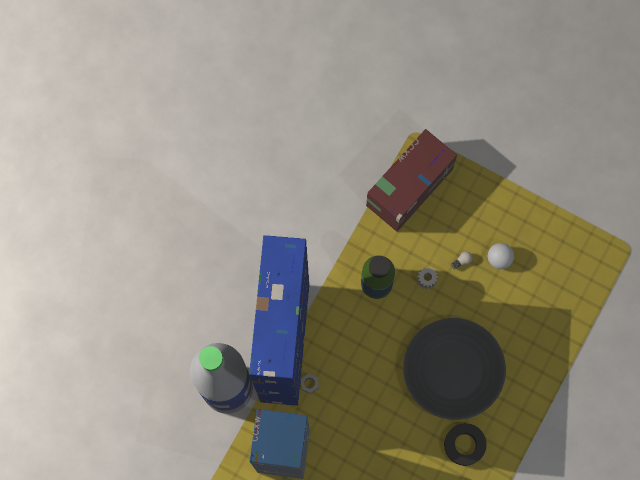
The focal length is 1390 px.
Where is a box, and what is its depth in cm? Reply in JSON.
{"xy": [411, 180], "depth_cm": 207.2}
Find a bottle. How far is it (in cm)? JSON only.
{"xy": [377, 277], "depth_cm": 200.3}
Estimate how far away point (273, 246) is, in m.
1.822
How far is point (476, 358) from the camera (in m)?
2.084
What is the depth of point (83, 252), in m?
2.132
